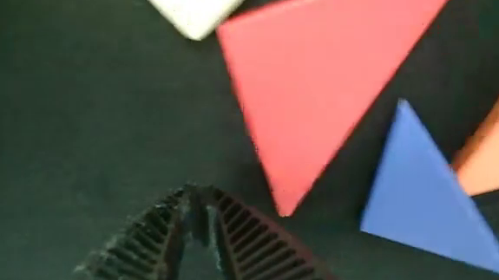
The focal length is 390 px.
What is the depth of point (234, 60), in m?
0.115
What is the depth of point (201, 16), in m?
0.108
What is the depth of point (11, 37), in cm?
11.4
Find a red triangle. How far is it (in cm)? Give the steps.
Pixel: (333, 72)
Edges: (277, 2), (387, 82)
Size in the image = sqrt((387 - 277)^2 + (82 - 2)^2) = 136 px
Actual size ≈ 4.1 cm
Depth = focal length * actual size / size in the image = 390 * 4.1 / 136 = 11.8 cm
